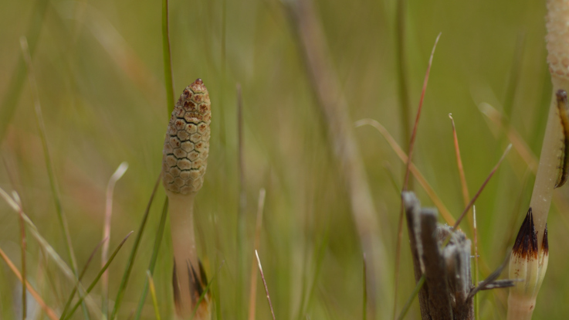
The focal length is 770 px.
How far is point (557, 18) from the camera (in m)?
0.125
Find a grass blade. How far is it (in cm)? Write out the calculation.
Location: (405, 182)
Edge pixels: (391, 318), (438, 32)
Apparent size = √((438 - 391)² + (318 - 32)²) = 290 px
True size ≈ 5.9 cm
Depth = focal length × true size / apparent size = 770 × 5.9 / 290 = 15.7 cm
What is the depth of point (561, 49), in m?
0.127
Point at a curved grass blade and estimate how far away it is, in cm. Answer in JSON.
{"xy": [165, 38], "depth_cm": 14.8}
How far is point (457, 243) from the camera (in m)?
0.137
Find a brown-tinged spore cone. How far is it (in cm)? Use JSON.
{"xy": [568, 15], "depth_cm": 12.4}
